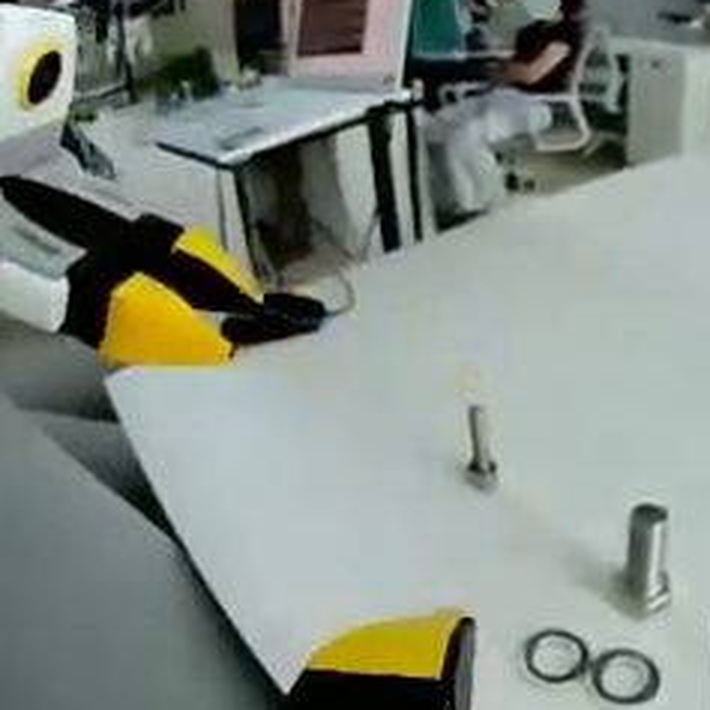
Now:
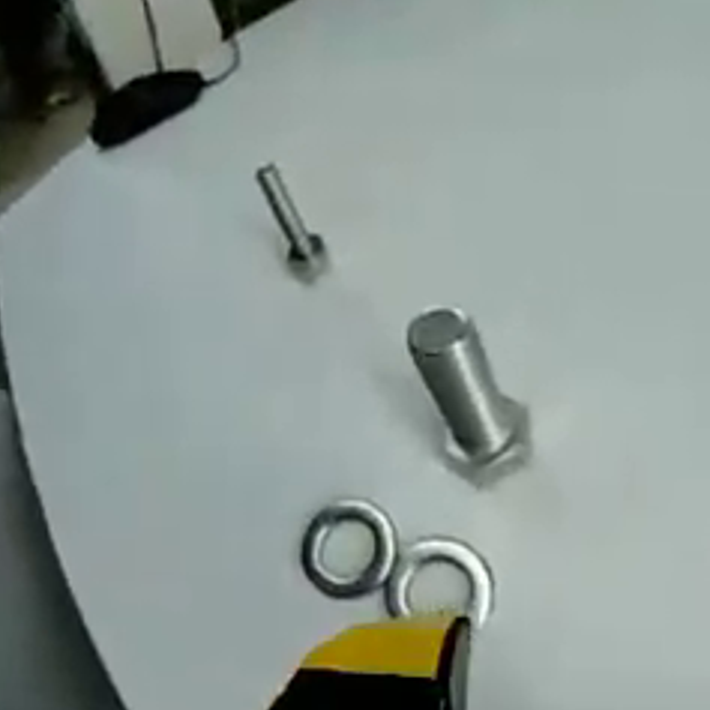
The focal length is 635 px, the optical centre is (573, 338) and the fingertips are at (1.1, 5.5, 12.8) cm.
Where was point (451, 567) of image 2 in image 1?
[630, 667]
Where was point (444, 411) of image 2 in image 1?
[629, 571]
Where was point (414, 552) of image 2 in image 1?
[604, 658]
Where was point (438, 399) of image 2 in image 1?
[631, 563]
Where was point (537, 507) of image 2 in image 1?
[679, 632]
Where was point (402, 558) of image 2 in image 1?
[597, 661]
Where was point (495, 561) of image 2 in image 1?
[658, 661]
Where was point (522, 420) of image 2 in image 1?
[666, 580]
